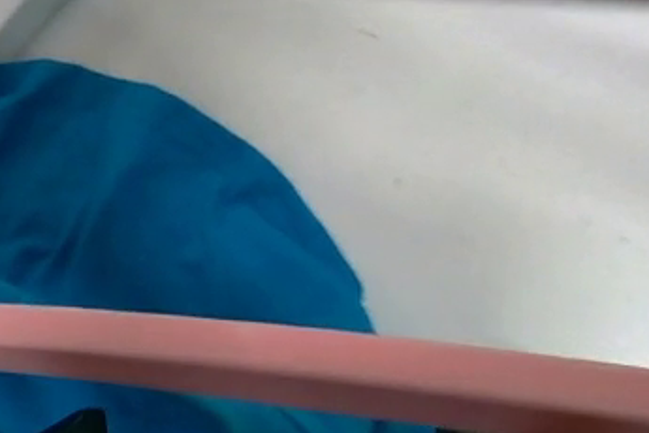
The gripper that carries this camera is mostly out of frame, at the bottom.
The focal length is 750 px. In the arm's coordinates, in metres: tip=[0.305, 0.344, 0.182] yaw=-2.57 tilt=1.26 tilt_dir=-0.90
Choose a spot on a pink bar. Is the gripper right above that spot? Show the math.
Pink bar: pixel (166, 358)
Where the gripper would land: (271, 421)
Offset right in the picture ≈ -0.001 m
Offset up in the picture ≈ 0.000 m
Picture right, in the arm's axes = (cos(yaw), sin(yaw)) = (cos(-2.57), sin(-2.57)) = (-0.841, -0.541)
Picture up, in the arm's axes = (-sin(yaw), cos(yaw)) = (0.541, -0.841)
Move = offset right · picture right + offset up · picture up = -0.001 · (-0.841, -0.541) + 0.000 · (0.541, -0.841) = (0.001, 0.001) m
New position = tip + move = (0.305, 0.344) + (0.001, 0.001) = (0.306, 0.345) m
Length of the move = √(0.001² + 0.001²) = 0.001 m
Lined up (within 0.02 m)? 0.001 < 0.02, so yes
